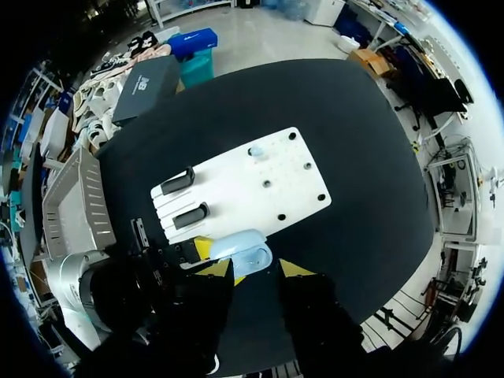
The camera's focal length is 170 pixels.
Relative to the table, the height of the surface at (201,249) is 0.140 meters.
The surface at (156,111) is 0.000 meters above the table.
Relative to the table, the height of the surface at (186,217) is 0.036 meters.
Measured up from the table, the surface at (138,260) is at 0.146 meters.
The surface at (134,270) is 0.147 meters above the table.
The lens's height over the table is 0.281 meters.
